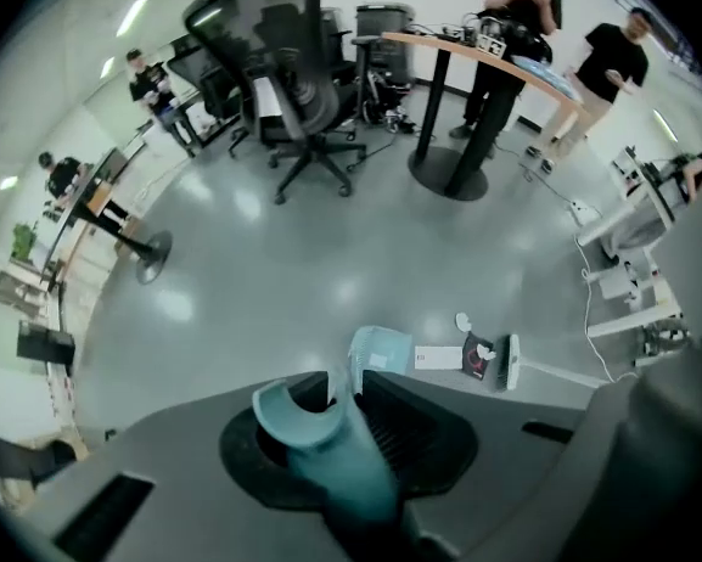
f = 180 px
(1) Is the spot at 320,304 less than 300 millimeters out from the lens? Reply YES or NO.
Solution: NO
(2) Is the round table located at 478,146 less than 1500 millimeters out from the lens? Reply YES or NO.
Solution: YES
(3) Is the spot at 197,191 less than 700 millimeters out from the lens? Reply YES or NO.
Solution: NO
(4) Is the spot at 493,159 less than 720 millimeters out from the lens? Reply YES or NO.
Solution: NO
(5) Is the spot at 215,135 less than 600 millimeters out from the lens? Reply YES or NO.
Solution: NO
